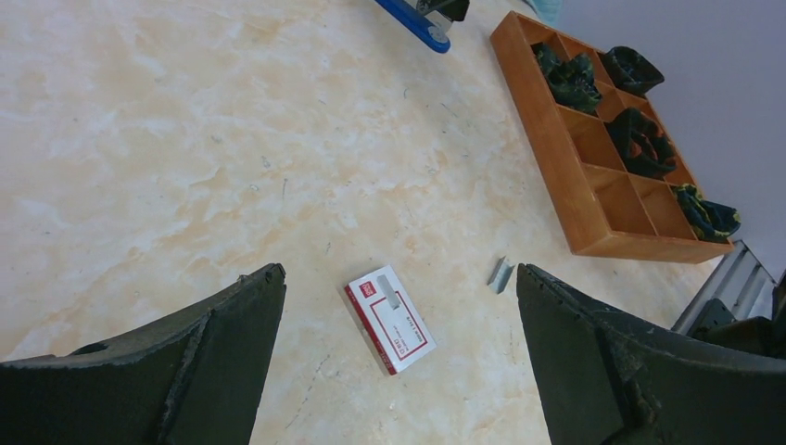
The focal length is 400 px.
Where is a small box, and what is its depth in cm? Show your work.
Pixel: (402, 338)
Opposite edges: (366, 275), (414, 361)
Apparent size = √((414 − 366)² + (361 − 275)²) = 98 px
Actual size ≈ 6.6 cm
Depth = focal length × actual size ÷ apparent size = 400 × 6.6 ÷ 98 = 26.9 cm
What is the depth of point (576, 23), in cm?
74.8
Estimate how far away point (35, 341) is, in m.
0.195
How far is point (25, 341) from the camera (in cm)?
19.3
